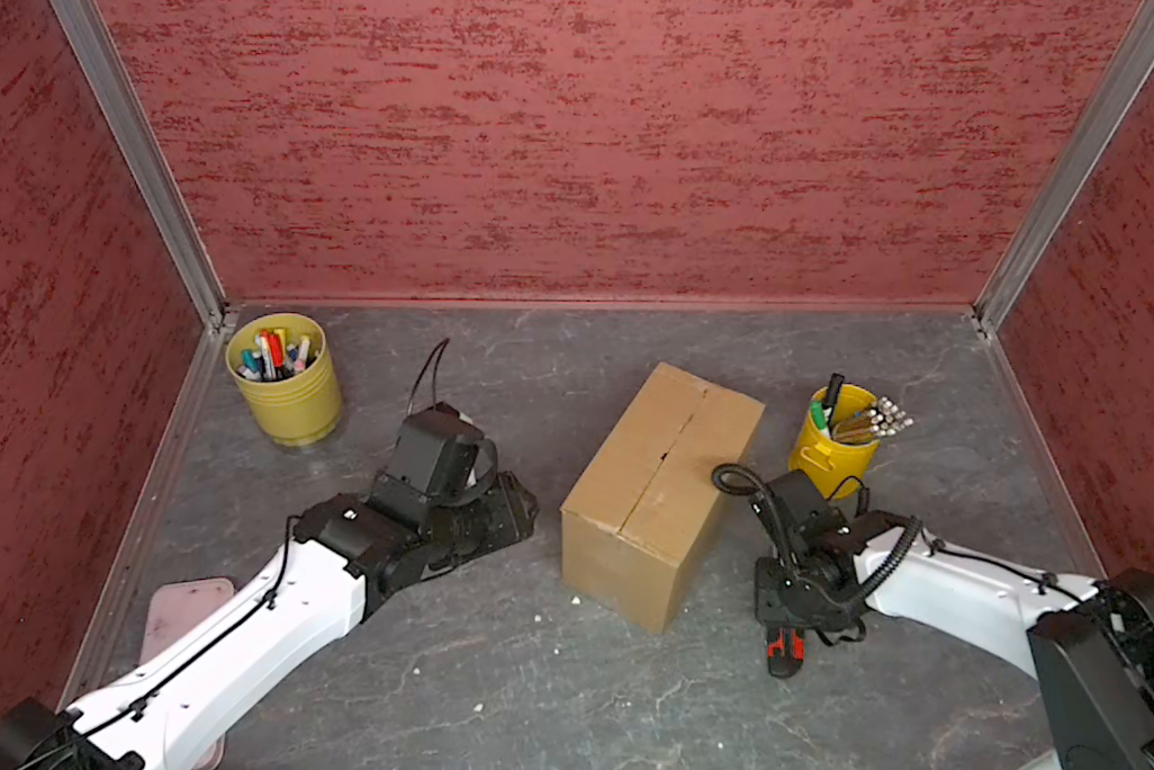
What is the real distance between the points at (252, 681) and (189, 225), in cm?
84.5
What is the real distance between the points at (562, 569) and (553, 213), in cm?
49.2
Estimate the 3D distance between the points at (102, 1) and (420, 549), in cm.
74.9
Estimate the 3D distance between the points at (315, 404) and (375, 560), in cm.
46.0
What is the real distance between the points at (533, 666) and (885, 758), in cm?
37.6
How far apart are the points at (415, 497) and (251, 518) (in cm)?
47.6
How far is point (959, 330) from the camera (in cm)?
120.8
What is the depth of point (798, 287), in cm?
124.7
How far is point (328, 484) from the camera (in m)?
1.048
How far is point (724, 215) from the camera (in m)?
1.132
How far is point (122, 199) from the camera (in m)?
1.032
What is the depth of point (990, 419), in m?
1.112
